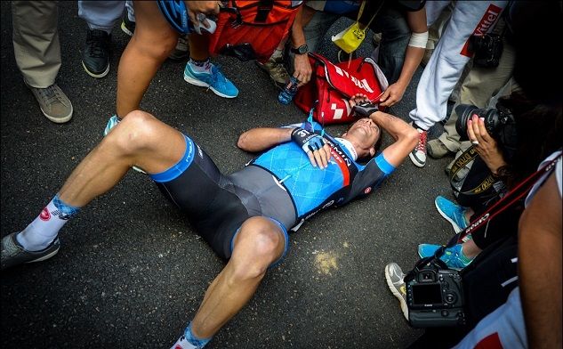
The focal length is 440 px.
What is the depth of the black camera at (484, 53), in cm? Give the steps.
Opposite edges: (487, 33), (487, 69)
Real span: about 22.7 cm
Span in the image = 69 - 33 = 36 px
Depth = focal length * real span / span in the image = 440 * 22.7 / 36 = 277.4 cm
